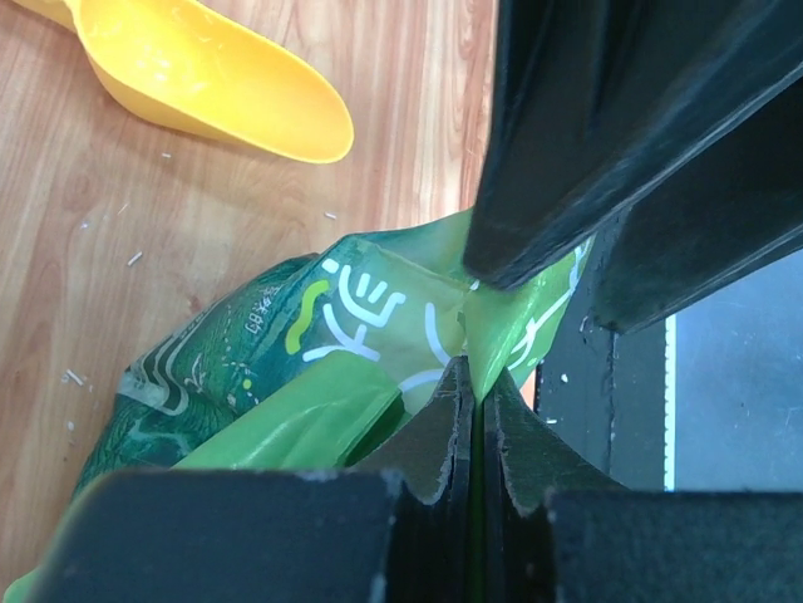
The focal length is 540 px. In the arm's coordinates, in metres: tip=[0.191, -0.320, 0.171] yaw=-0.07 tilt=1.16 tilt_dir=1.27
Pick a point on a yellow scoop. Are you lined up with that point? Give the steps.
Yellow scoop: at (186, 68)
Where the gripper would land if lowered vertically: (334, 394)
Offset right in the image ≈ -0.089 m
Offset up in the image ≈ 0.149 m
Image right, in the arm's axes = (cos(yaw), sin(yaw)) = (cos(-0.07), sin(-0.07)) = (0.998, -0.070)
Image up, in the arm's axes = (-sin(yaw), cos(yaw)) = (0.070, 0.998)
Move = offset right · image right + offset up · image up = -0.089 · (0.998, -0.070) + 0.149 · (0.070, 0.998) = (-0.078, 0.155) m
Target = tip + move = (0.191, -0.320) + (-0.078, 0.155) = (0.113, -0.165) m
Length of the move = √((-0.078)² + 0.155²) = 0.174 m
Lined up (within 0.02 m)? 0.174 ≥ 0.02, so no
